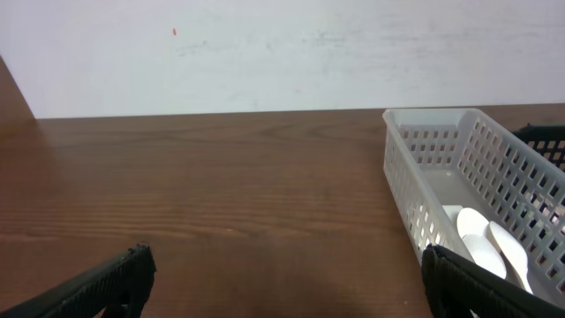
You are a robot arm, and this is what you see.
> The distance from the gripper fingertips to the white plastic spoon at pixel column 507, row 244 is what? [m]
0.285 metres
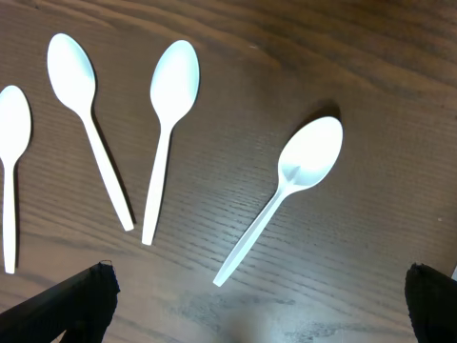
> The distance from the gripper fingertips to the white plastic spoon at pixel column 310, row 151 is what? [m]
0.147 metres
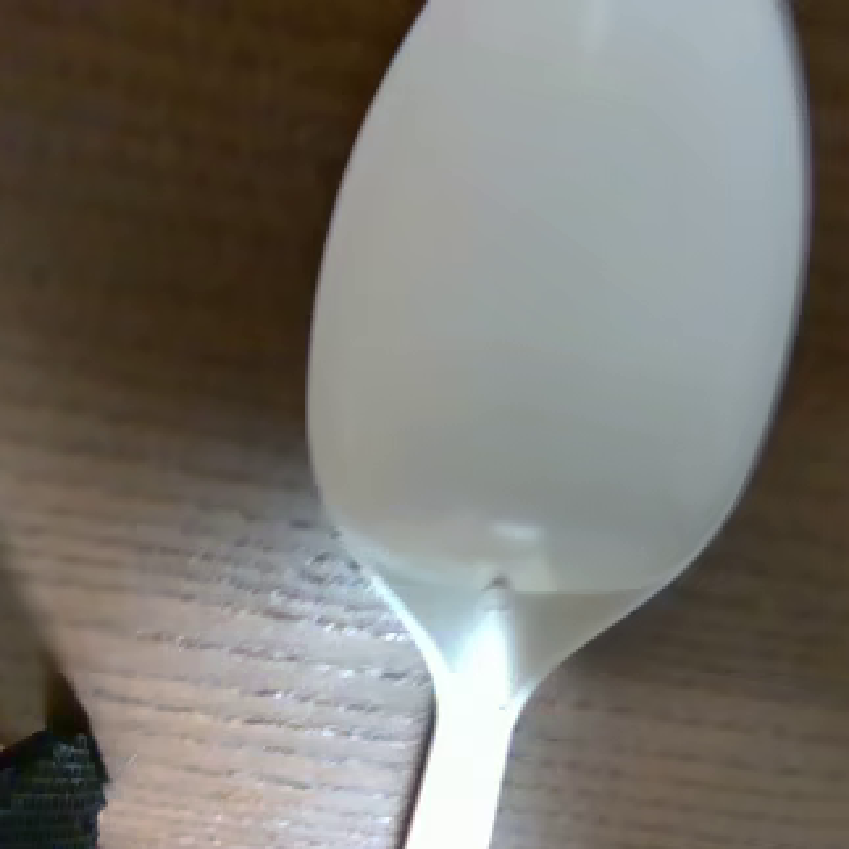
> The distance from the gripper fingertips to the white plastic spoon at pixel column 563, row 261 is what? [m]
0.059 metres
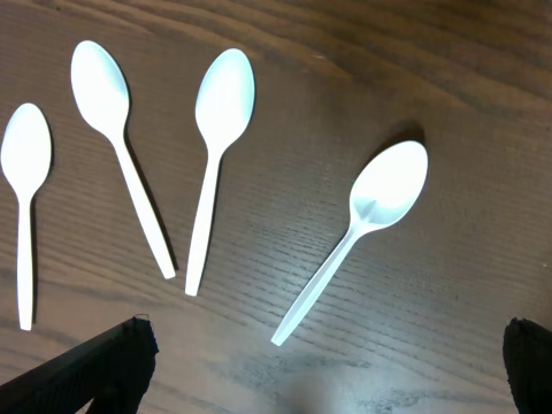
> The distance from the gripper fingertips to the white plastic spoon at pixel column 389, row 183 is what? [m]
0.147 metres
